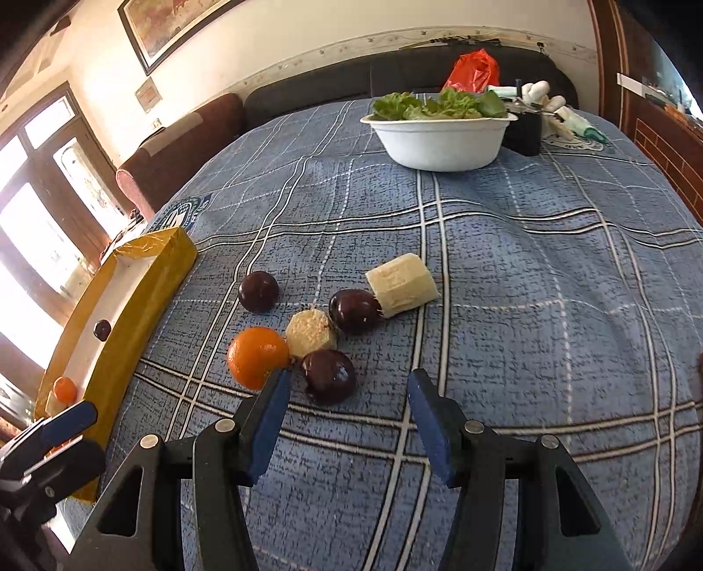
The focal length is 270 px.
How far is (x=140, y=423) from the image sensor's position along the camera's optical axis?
15.5cm

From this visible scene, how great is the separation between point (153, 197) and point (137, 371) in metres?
1.30

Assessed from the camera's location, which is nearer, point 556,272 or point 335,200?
point 556,272

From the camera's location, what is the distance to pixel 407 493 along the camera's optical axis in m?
0.10

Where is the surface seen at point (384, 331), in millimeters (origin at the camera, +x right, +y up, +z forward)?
(21, -16, 151)

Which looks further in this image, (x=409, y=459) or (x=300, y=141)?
(x=300, y=141)

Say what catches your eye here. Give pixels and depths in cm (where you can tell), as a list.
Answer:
- red bag (474, 70)
- dark cup (523, 127): 19.6 cm

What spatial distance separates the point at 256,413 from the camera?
83 mm

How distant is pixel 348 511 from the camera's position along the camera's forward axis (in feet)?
0.32

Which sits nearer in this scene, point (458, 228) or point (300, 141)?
point (458, 228)

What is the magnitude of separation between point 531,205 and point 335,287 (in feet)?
0.56

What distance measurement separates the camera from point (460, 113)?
18.4cm

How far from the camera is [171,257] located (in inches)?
9.19

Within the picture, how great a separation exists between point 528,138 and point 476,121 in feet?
0.41

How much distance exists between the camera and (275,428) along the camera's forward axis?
92 millimetres

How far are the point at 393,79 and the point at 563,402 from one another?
142.5cm

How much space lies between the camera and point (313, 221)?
23.6cm

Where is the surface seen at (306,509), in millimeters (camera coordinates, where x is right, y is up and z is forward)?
(-20, -101, 103)
